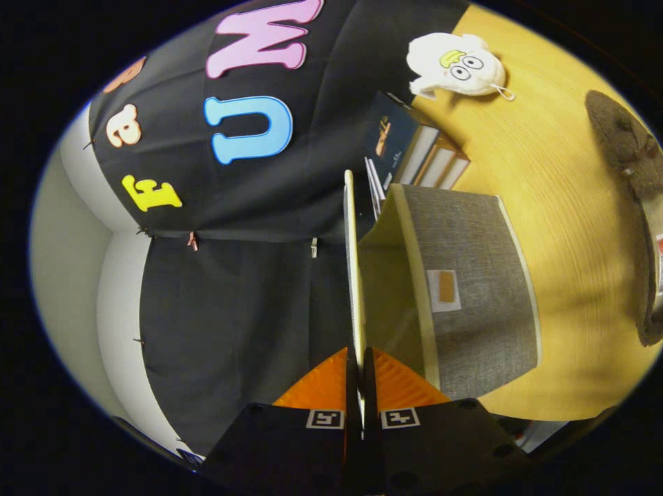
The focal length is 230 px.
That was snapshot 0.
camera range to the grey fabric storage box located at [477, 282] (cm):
18.0
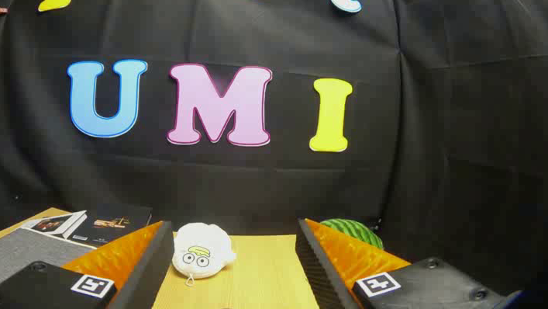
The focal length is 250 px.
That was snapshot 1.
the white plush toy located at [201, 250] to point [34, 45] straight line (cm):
111.2
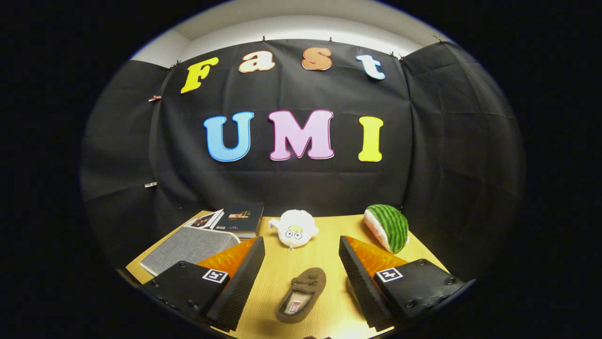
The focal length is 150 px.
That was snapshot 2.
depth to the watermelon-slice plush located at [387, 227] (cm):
47.3
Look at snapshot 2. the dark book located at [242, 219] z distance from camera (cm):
55.0
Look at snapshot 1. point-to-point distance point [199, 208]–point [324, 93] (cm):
68.4
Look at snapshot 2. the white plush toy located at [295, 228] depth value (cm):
54.1
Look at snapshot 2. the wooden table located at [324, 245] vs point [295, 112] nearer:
wooden table located at [324, 245]
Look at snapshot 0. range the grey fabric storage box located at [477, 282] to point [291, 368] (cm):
96.7
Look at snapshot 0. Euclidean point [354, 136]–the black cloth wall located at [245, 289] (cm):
91.7
